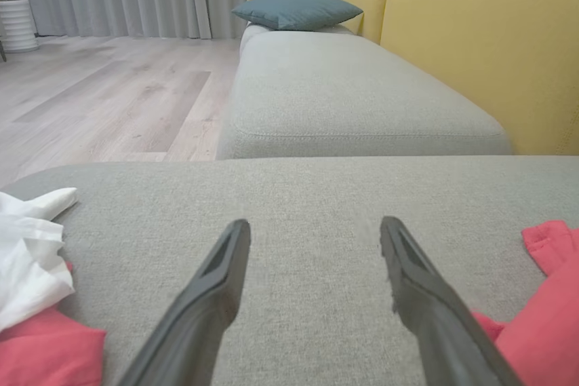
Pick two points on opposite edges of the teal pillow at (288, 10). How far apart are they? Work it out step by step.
True span: about 65.5 cm
Edges: (232, 10), (361, 10)
Apparent span = 361 - 232 = 129 px
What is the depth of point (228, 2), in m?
3.239
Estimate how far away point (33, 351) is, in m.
0.155
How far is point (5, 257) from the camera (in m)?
0.187
